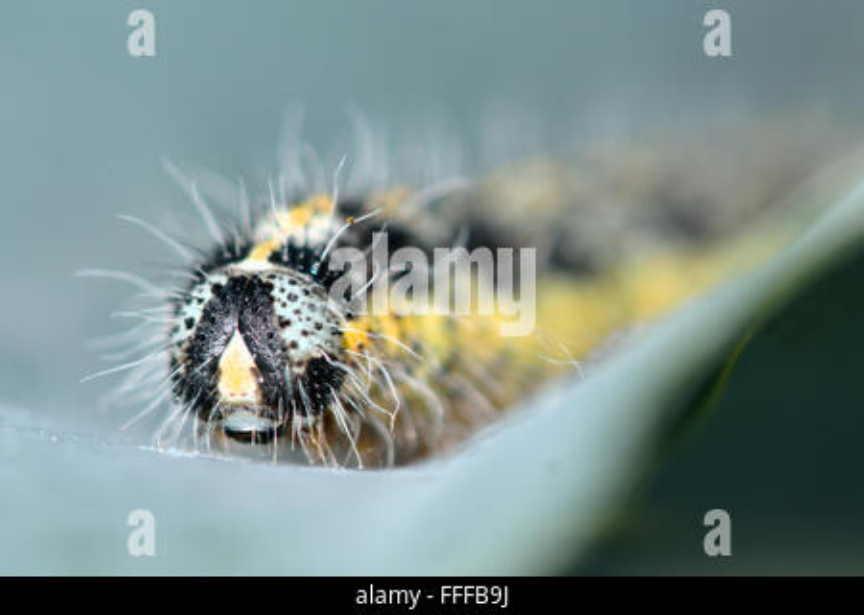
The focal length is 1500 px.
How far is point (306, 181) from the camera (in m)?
0.030
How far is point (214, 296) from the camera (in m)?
0.025
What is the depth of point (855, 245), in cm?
1.7
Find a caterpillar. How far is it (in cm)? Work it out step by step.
Pixel: (402, 350)
Opposite edges: (120, 391), (793, 166)
Size in pixels = sqrt((793 - 120)**2 + (391 - 166)**2) = 710 px
Actual size ~ 1.3 cm
Distance from the camera = focal length * actual size / size in pixels = 1500 * 1.3 / 710 = 2.7 cm
